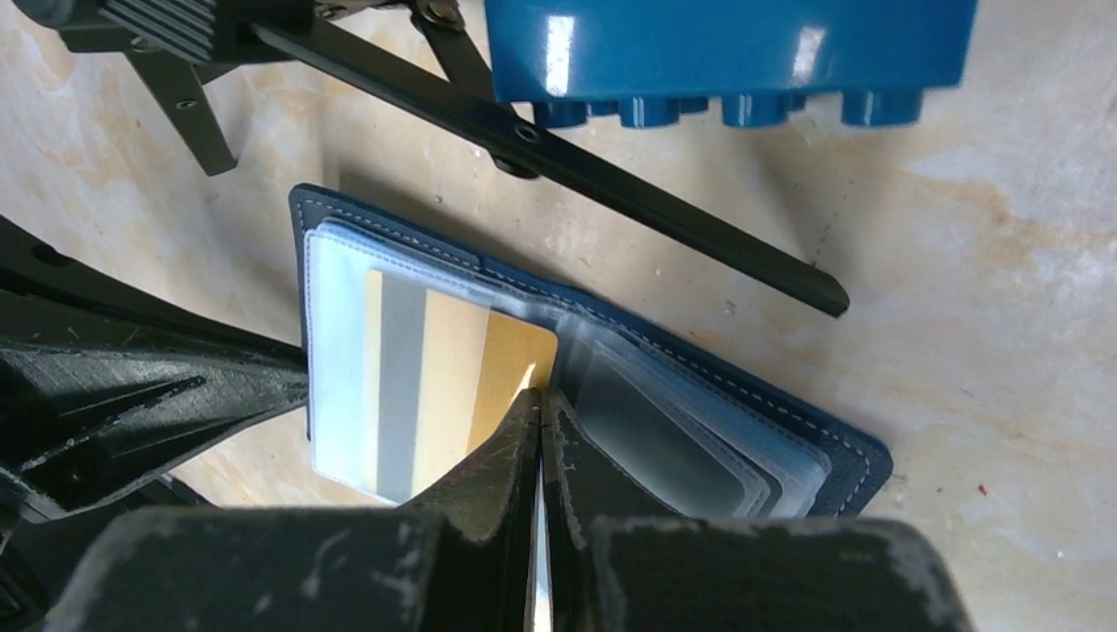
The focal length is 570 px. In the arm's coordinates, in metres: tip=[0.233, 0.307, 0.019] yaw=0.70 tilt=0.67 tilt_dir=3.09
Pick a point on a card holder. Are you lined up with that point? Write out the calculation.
Card holder: pixel (738, 420)
Spot straight below the gripper: (557, 386)
Offset right in the image: about 0.049 m
Offset up in the image: about 0.012 m, after correcting for the viewing angle (in raw pixels, the point is below the landing spot)
Image right, in the arm's axes = (cos(yaw), sin(yaw)) = (cos(0.70), sin(0.70)) = (0.765, 0.644)
Image up, in the arm's axes = (-sin(yaw), cos(yaw)) = (-0.644, 0.765)
Move = offset right * image right + offset up * image up = 0.049 * (0.765, 0.644) + 0.012 * (-0.644, 0.765) = (0.030, 0.041) m
Goal = tip + move = (0.233, 0.307) + (0.030, 0.041) = (0.263, 0.348) m
Distance to move = sqrt(0.030^2 + 0.041^2) = 0.051 m
Lined up (within 0.02 m)? 0.051 >= 0.02, so no
